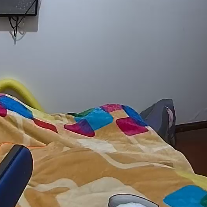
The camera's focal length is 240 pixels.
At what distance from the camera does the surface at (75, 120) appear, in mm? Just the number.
1067
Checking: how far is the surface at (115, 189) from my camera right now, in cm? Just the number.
52.7
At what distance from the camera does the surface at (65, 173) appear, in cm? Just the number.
55.0
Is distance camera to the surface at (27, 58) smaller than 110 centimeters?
no
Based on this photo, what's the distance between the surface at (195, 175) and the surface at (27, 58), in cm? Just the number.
135.5
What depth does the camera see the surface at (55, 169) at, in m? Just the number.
0.558
